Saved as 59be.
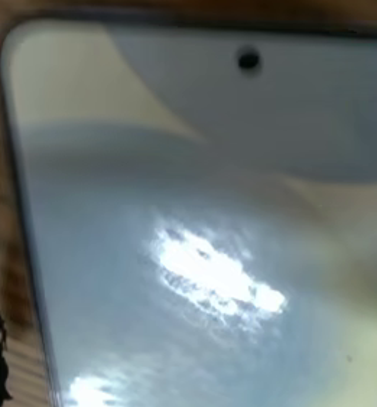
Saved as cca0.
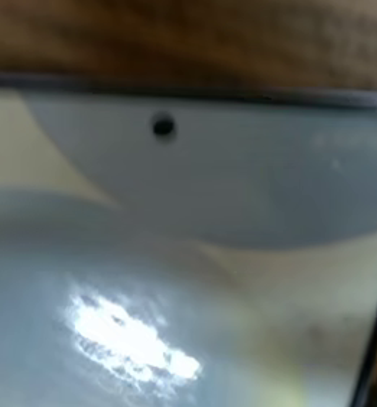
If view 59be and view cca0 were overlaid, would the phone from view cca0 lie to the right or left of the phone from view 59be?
left
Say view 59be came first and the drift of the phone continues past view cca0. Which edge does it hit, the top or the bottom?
the bottom
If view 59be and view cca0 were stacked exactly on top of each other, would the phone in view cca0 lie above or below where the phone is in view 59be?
below
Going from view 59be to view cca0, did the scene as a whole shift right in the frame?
no
